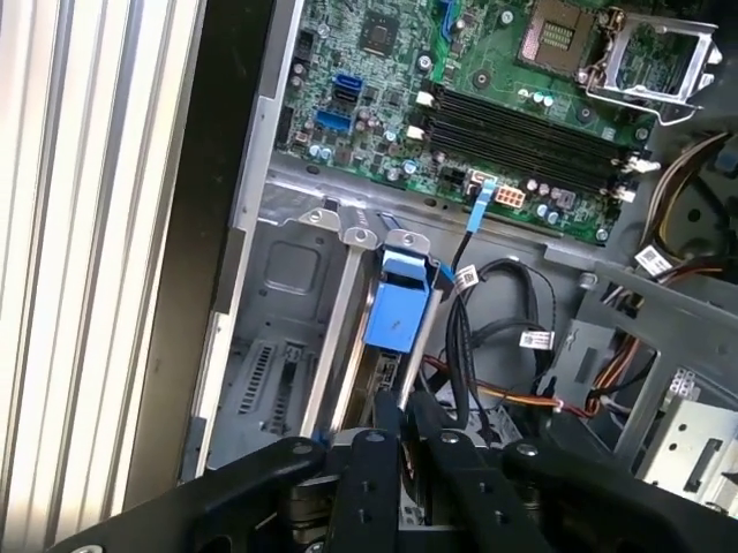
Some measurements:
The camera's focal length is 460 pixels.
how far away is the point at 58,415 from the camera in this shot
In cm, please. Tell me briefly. Maybe 36.0cm.
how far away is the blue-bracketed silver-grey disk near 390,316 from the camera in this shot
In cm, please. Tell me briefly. Maybe 18.5cm.
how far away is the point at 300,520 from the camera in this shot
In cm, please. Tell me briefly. Maybe 10.0cm.
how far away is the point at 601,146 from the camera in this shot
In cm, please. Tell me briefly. Maybe 31.0cm.
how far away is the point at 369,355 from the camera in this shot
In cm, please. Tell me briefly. Maybe 19.4cm.
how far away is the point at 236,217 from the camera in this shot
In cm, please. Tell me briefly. Maybe 16.0cm.
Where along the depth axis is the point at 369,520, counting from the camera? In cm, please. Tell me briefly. 7.6cm from the camera.
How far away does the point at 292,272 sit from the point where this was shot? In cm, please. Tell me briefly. Roughly 34.1cm from the viewpoint.
